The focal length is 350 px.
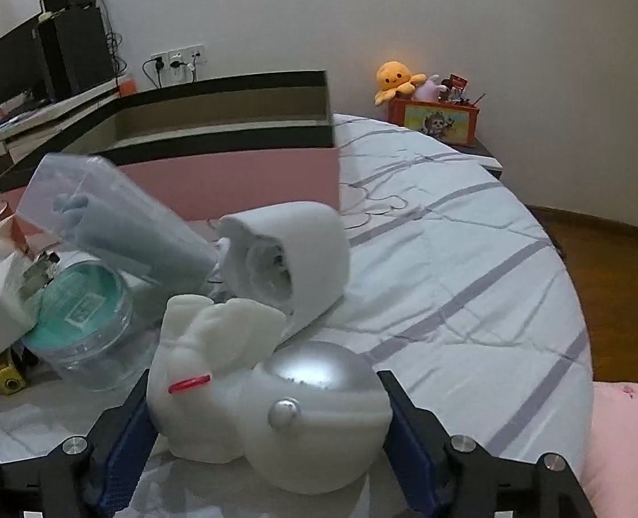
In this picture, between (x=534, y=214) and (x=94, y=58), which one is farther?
(x=534, y=214)

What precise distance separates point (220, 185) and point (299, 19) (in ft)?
4.134

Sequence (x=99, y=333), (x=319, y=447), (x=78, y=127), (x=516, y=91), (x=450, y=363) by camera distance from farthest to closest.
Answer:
1. (x=516, y=91)
2. (x=78, y=127)
3. (x=450, y=363)
4. (x=99, y=333)
5. (x=319, y=447)

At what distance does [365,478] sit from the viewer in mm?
93

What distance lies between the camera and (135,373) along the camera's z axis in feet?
0.394

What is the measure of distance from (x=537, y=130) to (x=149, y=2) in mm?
1742

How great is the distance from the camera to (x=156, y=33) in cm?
110.9

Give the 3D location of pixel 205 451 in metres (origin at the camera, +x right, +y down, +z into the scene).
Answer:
(-0.032, 0.058, 0.089)

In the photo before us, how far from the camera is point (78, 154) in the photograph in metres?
0.302

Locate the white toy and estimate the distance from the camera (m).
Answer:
(273,398), 0.079 m

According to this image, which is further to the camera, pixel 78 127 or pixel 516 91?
pixel 516 91

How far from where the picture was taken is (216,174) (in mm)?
197

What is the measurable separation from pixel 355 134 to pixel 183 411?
1.011 ft

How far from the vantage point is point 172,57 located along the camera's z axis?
117.9cm

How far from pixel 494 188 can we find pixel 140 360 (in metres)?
0.267

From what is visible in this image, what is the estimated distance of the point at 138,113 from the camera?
1.225 feet

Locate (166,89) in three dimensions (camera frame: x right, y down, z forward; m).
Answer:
(-0.177, -0.214, 0.364)

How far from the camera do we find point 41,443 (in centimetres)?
9.1

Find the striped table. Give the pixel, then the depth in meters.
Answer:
(443, 297), 0.157 meters
